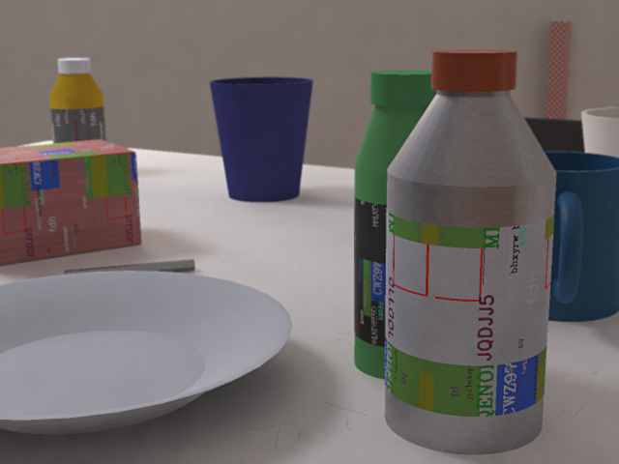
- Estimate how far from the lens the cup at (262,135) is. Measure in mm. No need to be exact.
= 733
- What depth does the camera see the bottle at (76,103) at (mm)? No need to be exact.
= 858
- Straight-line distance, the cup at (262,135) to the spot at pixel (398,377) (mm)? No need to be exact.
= 427
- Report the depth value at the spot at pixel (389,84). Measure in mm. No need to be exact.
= 367
